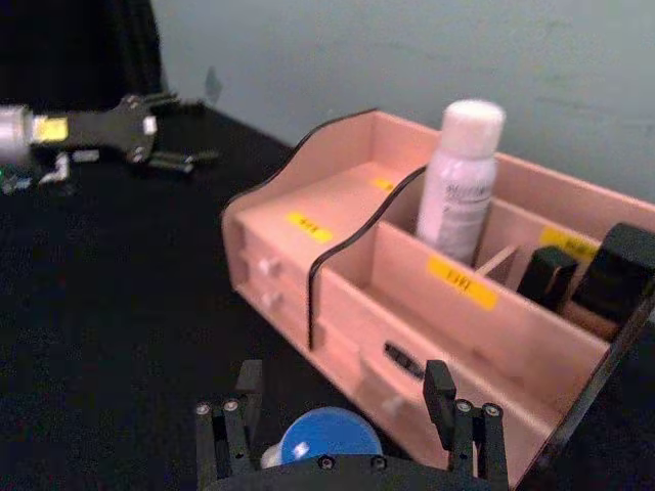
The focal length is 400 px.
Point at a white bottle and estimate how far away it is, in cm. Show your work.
Pixel: (463, 183)
Edges: (426, 171), (492, 187)
Apparent size = √((492 − 426)² + (187 − 171)²) = 68 px
True size ≈ 4.3 cm
Distance from the camera = focal length × true size / apparent size = 400 × 4.3 / 68 = 25.3 cm
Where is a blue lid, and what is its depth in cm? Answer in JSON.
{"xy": [330, 439], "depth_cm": 21.6}
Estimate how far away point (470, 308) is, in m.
0.261
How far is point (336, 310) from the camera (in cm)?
27.9
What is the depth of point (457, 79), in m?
0.422
